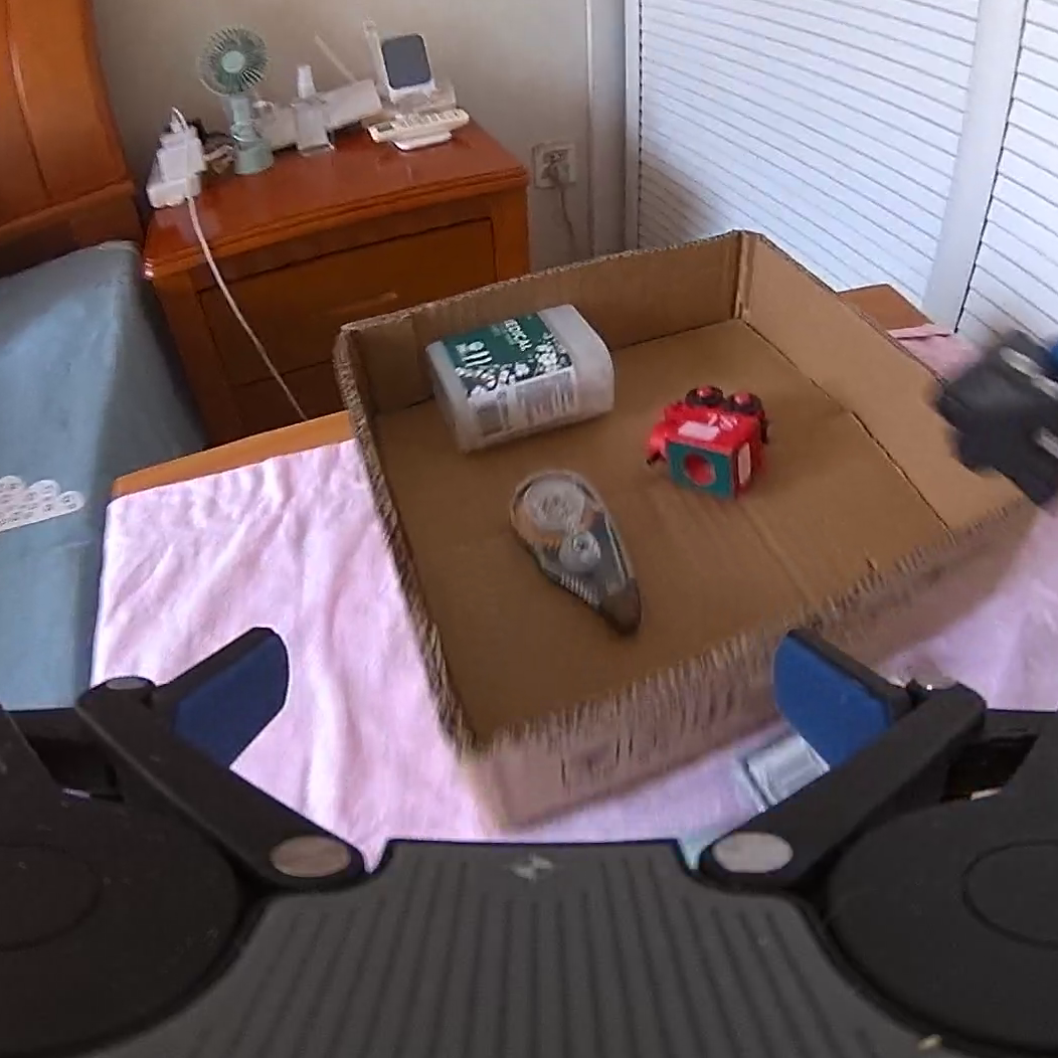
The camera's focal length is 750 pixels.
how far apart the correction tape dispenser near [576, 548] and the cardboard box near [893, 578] ~5.3 inches
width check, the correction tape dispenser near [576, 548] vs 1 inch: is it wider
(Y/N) Y
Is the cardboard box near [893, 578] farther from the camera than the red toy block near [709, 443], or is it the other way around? the red toy block
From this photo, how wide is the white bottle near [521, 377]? ~3.5 inches
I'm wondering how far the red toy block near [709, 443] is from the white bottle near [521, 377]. ~3.8 inches
